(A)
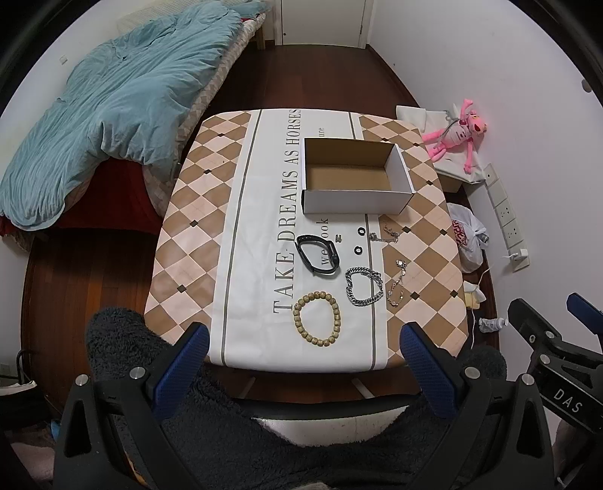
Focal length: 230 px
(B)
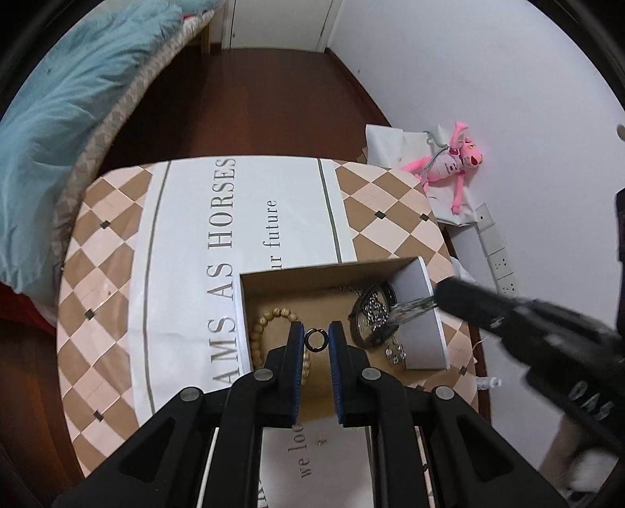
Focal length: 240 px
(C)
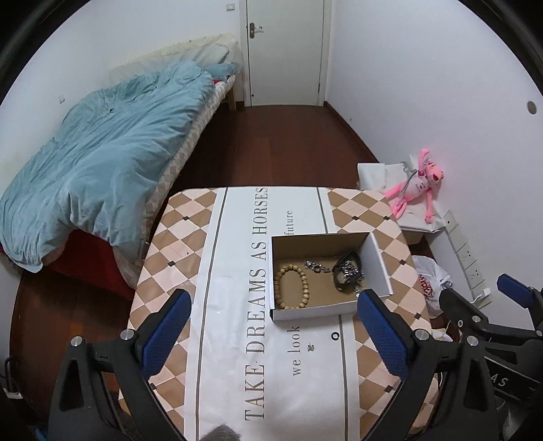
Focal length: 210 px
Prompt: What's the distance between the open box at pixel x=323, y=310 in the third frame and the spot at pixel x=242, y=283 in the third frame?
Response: About 5.8 in.

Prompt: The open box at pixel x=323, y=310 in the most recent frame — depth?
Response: About 11.0 in.

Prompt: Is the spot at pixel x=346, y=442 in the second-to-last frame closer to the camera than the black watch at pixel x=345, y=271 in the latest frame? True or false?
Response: True.

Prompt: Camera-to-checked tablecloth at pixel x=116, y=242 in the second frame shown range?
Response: About 8.8 in.

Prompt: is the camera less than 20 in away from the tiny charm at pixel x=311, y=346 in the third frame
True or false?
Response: True.

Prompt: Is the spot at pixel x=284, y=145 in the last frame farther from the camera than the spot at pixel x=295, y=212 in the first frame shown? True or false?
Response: True.

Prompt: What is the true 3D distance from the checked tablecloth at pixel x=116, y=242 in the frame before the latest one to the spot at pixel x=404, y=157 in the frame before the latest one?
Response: About 36.3 in.

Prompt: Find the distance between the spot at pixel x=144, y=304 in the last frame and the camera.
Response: About 12.6 in.

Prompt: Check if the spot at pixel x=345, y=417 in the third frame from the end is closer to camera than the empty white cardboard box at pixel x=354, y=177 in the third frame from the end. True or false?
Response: True.

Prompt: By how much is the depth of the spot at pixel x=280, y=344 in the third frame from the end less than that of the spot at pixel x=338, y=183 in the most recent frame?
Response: 35.8 in.

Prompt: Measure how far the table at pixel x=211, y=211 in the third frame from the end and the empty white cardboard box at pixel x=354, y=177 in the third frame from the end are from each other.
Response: About 11.0 in.

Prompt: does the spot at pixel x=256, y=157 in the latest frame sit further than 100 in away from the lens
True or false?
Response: False.

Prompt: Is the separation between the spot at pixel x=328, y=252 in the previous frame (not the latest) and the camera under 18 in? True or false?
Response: True.

